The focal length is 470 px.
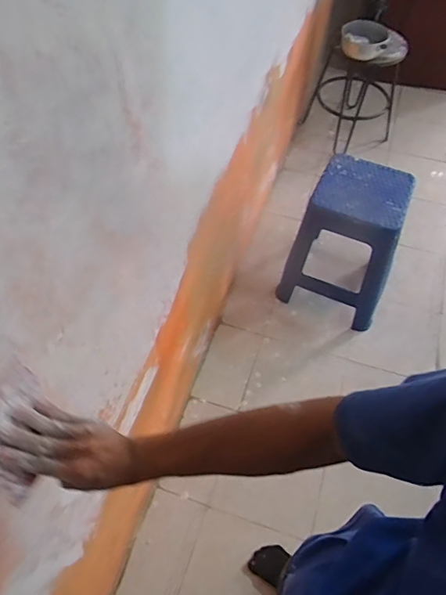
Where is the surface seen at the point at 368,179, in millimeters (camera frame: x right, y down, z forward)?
(444, -358, 1436)

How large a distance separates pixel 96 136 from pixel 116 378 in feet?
1.366

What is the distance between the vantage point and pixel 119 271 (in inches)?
27.22

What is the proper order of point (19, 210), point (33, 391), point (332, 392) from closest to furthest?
point (19, 210)
point (33, 391)
point (332, 392)

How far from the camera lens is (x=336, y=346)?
1.672 metres

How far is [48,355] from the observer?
55.0 cm

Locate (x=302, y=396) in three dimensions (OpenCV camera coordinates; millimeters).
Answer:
(263, 328, 1565)

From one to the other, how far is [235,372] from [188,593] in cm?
63.8

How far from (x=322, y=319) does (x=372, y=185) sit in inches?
20.27

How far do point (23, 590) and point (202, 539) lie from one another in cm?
69.9

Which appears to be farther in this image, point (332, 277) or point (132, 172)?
point (332, 277)

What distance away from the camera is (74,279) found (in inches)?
22.40

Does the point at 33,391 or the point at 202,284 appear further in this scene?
the point at 202,284

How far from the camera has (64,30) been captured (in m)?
0.416

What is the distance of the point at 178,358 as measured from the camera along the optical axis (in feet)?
4.246

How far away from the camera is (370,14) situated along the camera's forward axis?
5.515 feet

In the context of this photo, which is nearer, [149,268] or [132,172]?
[132,172]

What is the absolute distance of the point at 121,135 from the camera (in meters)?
0.573

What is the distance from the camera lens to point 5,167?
39.1 centimetres

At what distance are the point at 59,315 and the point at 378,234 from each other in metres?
1.074

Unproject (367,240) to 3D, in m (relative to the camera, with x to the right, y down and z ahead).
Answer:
(0.436, -0.171, 1.424)

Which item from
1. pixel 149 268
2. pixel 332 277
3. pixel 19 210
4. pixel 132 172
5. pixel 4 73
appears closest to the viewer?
pixel 4 73

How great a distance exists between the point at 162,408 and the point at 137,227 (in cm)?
67.8
